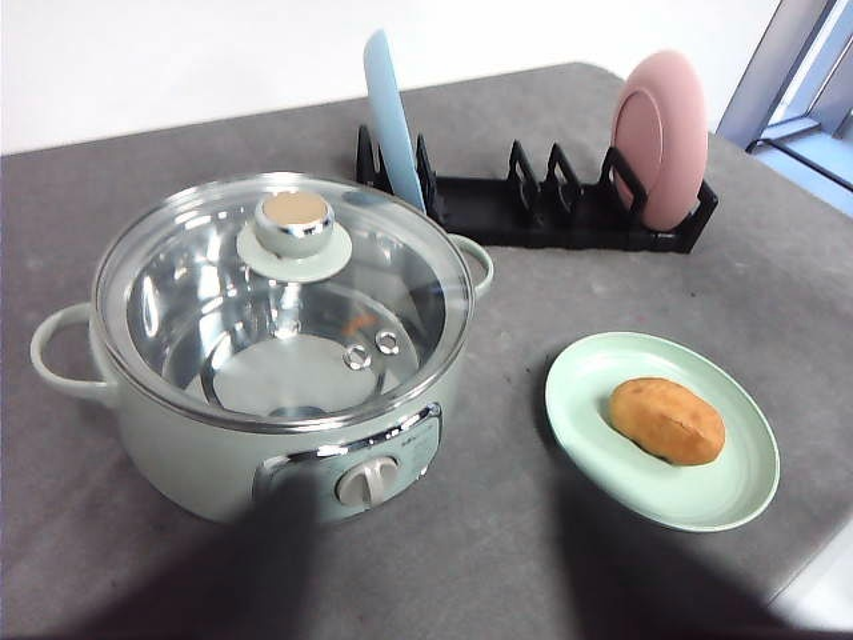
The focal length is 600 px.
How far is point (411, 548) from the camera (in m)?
0.431
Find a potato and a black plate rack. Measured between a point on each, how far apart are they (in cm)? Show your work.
Potato: pixel (656, 412), depth ≈ 49.5 cm
Black plate rack: pixel (520, 210), depth ≈ 74.4 cm
Offset across the image ≈ 22.5 cm
Depth offset = 74.4 - 49.5 = 24.9 cm
Total distance = √(offset across the image² + depth offset²) = √(22.5² + 24.9²) = 33.6 cm
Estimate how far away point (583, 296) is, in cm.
66.5
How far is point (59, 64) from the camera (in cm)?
65.7
